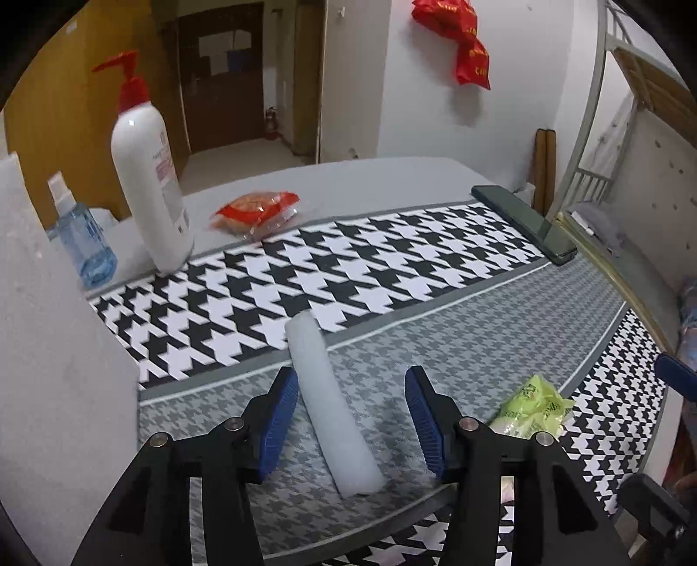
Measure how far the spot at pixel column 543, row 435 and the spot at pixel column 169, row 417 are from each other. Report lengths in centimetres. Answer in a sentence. Between the spot at pixel column 543, row 435 and the spot at pixel column 169, row 417, the distance is 18 cm.
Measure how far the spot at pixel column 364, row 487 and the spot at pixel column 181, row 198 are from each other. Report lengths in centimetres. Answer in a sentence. Between the spot at pixel column 364, row 487 and the spot at pixel column 181, row 198, the distance is 26 cm.
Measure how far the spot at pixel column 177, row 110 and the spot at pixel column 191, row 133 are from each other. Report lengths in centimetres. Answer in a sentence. Between the spot at pixel column 177, row 110 and the spot at pixel column 191, row 133, the distance is 52 cm.
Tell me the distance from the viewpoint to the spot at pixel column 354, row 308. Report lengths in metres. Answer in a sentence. The spot at pixel column 354, row 308 lies at roughly 0.19 m from the camera.
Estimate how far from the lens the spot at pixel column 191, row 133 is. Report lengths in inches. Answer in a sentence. The spot at pixel column 191, row 133 is at a depth of 96 in.
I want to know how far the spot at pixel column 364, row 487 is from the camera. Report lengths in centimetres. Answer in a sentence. The spot at pixel column 364, row 487 has a depth from the camera of 11 cm.
